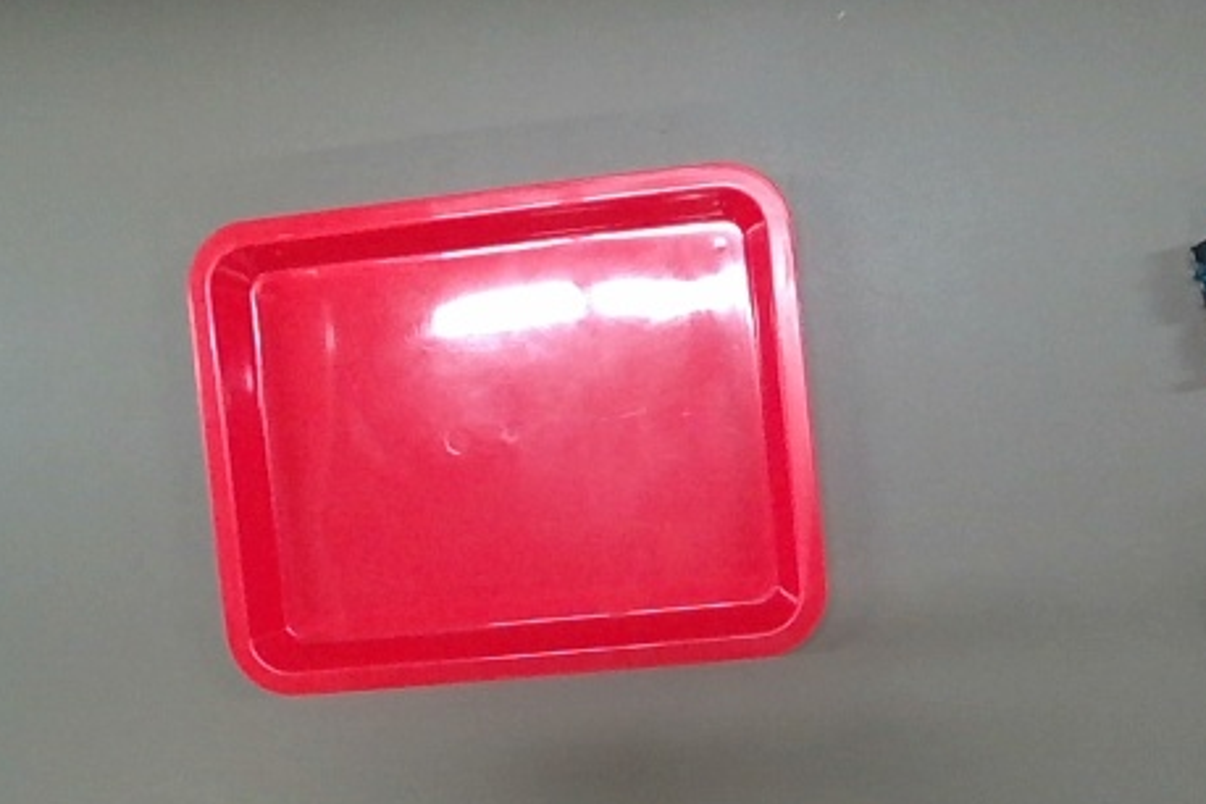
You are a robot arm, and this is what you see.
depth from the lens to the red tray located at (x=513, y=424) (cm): 58
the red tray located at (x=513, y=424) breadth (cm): 33
